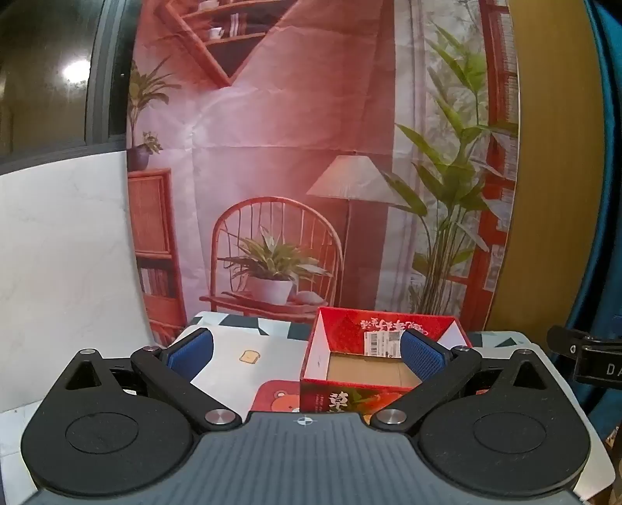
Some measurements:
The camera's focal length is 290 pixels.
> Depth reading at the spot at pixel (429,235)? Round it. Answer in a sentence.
The camera sees the spot at pixel (429,235) at a depth of 78 cm.
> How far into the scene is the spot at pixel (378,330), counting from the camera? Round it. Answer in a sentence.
The range from the camera to the spot at pixel (378,330) is 61 cm.
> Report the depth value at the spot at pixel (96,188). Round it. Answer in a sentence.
The spot at pixel (96,188) lies at roughly 93 cm from the camera.
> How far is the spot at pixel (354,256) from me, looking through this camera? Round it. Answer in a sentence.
In camera coordinates, the spot at pixel (354,256) has a depth of 84 cm.
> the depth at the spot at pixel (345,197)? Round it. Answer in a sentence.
The camera is separated from the spot at pixel (345,197) by 78 cm.
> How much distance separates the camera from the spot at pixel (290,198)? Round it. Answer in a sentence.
The estimated depth of the spot at pixel (290,198) from the camera is 81 cm.
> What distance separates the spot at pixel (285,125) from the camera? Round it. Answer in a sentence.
From the lens, the spot at pixel (285,125) is about 74 cm away.
